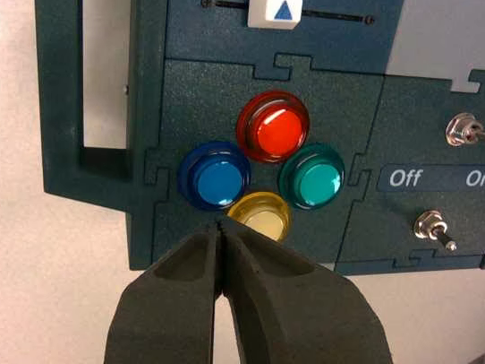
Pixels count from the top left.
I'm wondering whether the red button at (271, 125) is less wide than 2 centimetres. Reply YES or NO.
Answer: NO
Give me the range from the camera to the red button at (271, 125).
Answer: About 16.2 centimetres
